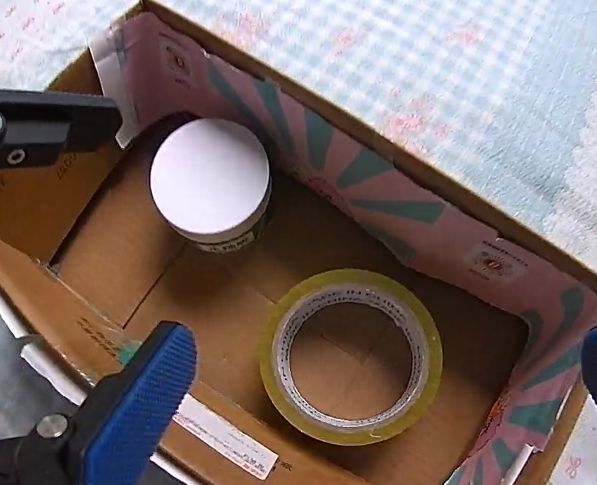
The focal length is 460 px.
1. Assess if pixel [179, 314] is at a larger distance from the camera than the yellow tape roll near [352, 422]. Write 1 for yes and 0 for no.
1
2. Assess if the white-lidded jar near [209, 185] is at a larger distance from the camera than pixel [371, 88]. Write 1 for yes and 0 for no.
0
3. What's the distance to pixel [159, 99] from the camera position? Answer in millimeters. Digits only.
291
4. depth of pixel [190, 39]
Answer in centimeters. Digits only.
23.1
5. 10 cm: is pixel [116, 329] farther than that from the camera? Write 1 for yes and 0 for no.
1
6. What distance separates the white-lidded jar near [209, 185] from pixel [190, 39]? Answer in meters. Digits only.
0.082
